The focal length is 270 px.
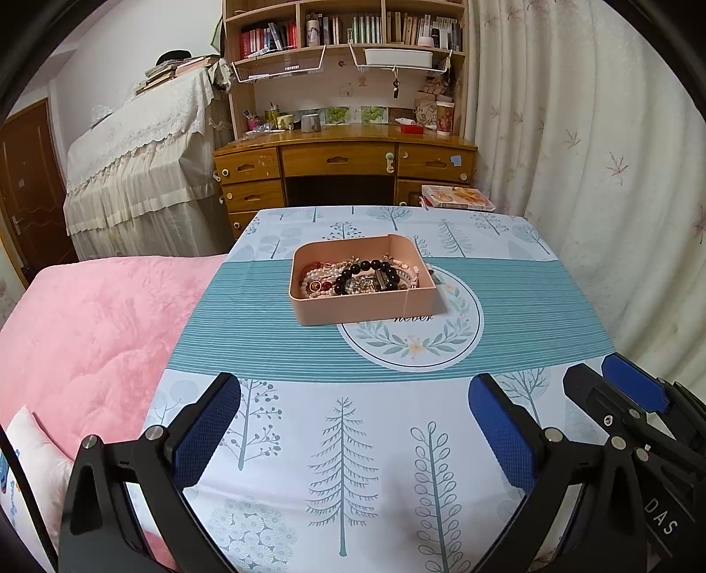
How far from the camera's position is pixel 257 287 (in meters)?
0.406

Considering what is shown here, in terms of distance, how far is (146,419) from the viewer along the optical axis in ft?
0.784

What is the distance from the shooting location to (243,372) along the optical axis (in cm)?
29.7

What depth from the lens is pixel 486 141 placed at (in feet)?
2.956

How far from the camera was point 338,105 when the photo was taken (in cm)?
128.6

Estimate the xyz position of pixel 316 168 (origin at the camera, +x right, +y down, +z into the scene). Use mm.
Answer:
(-152, -568, 1074)

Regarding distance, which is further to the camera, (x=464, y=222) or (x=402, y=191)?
(x=402, y=191)

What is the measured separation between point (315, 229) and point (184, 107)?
3.838 ft

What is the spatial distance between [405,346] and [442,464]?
14.7 cm

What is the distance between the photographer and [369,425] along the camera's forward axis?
0.248 metres

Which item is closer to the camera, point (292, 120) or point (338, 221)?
point (338, 221)

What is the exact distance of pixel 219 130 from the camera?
1110mm

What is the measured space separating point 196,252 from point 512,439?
154.3 centimetres

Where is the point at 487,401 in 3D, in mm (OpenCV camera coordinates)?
(54, 40, 92)

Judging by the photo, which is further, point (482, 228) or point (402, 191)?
point (402, 191)

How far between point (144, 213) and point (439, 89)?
173.9 centimetres

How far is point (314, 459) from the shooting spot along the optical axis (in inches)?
8.78
